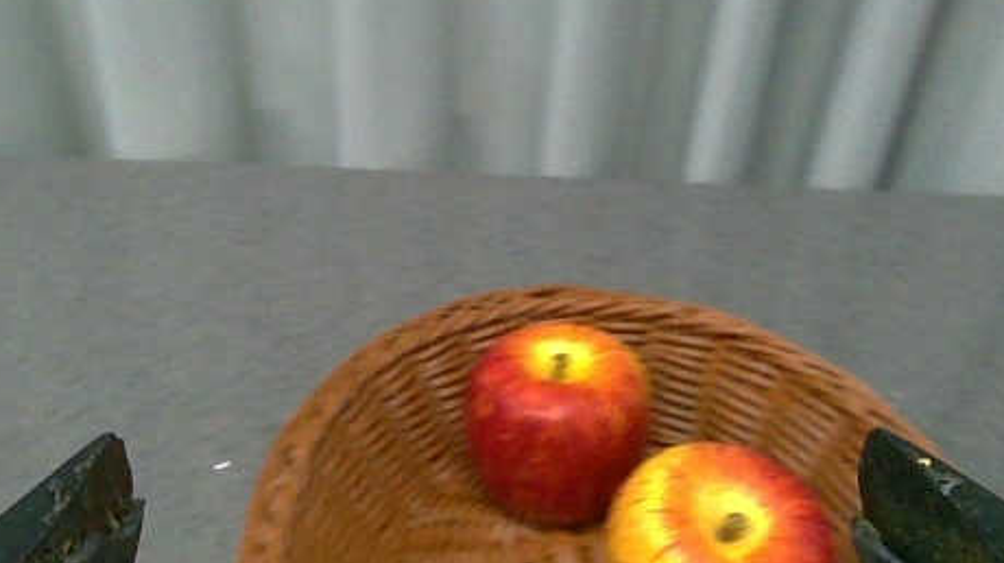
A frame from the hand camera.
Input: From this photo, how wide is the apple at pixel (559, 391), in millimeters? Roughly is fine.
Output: Around 66 millimeters across.
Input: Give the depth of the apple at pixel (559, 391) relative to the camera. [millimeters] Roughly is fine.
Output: About 308 millimeters from the camera.
